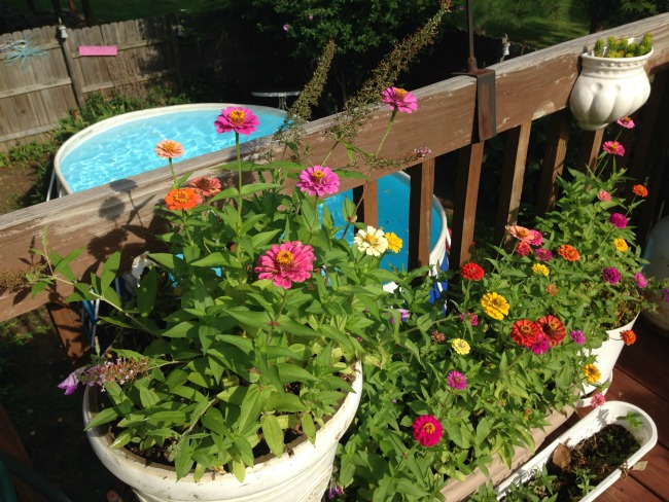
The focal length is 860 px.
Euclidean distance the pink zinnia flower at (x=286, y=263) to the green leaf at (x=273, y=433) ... 29 cm.
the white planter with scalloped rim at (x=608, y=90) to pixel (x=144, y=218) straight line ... 107 cm.
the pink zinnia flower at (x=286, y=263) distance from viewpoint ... 119 cm.
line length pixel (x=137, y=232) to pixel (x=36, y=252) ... 18 cm.
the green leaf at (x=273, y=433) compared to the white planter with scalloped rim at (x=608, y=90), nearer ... The green leaf.
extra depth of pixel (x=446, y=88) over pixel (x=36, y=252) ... 37 cm.
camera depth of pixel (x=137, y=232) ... 145 cm.
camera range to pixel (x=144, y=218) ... 145 cm.
